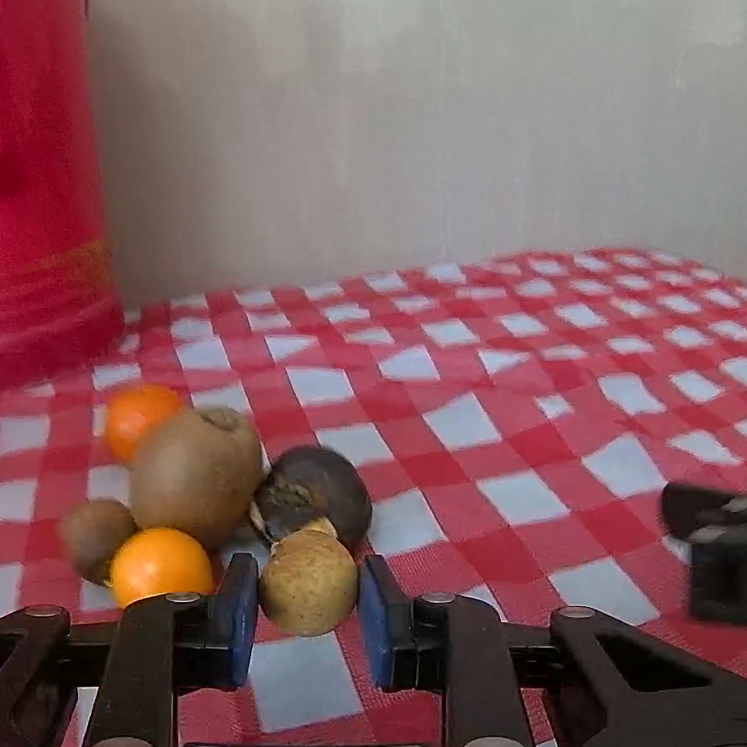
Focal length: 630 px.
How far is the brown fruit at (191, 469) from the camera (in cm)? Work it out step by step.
Physical size ≈ 4.3 cm
Edges: (136, 453), (254, 489)
Size in the image = √((254 − 136)² + (489 − 453)²) = 123 px
Distance from the camera = focal length × physical size ÷ size in the image = 630 × 4.3 ÷ 123 = 22.0 cm
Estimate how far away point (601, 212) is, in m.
0.591
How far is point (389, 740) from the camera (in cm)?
15.7
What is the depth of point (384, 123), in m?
0.503
